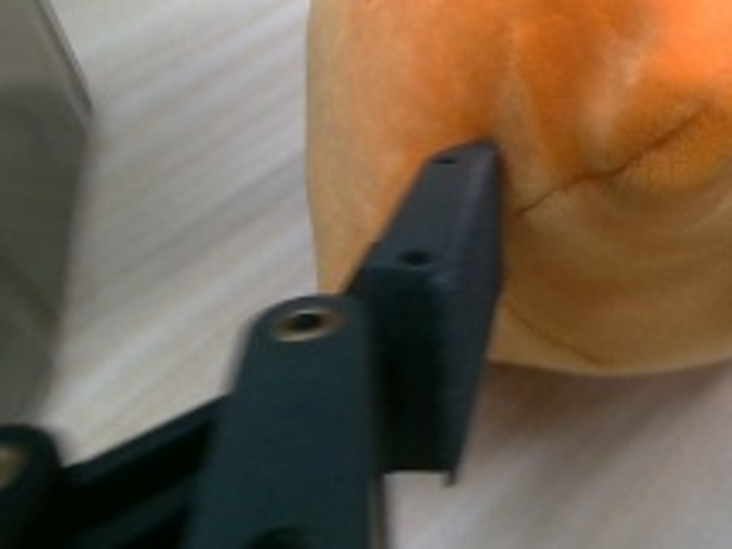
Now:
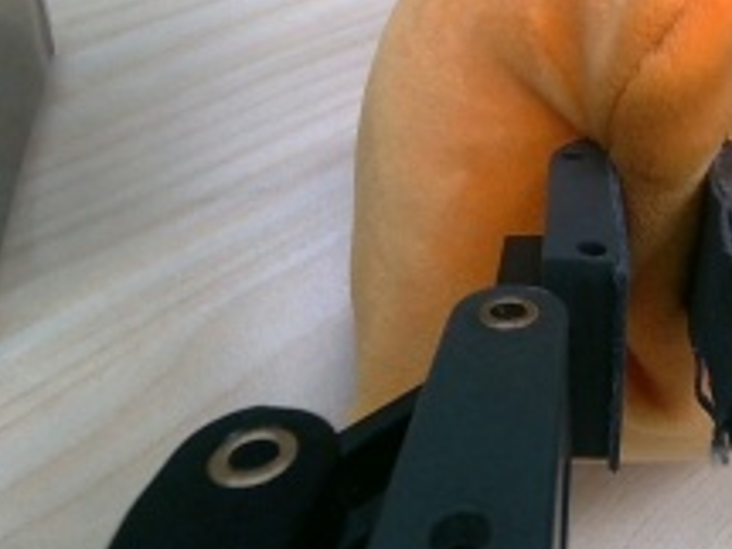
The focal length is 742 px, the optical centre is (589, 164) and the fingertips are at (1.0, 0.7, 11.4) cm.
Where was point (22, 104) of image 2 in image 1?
[70, 159]
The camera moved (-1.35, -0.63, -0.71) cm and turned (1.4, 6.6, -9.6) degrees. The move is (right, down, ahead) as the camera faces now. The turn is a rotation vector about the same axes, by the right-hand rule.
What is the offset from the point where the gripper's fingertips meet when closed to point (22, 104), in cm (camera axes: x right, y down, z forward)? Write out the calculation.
Same point in image 1: (70, 159)
Lens distortion: small
With the camera's turn undone = (70, 159) rotated by (-1.4, -6.6, 9.6) degrees = (-60, 75)
Disparity in x = -60 - 22 = -82 px
Pixels from centre = -60 - 589 = -649 px
Depth = (focal length × move right - pixels from centre × move ahead) / disparity = (742 × (-1.35) - (-649) × (-0.71)) / (-82) = (-1001.7 - 460.79) / (-82) = -1462.49 / (-82) = 17.8 cm
Right of the camera ≈ -13.8 cm
Down from the camera ≈ -1.5 cm
Offset = (right, down, depth) - fingertips = (-13.8, -1.5, 17.8) - (1.0, 0.7, 11.4) = (-14.8, -2.2, 6.4) cm
If I closed now, would that point be between the fingertips? no
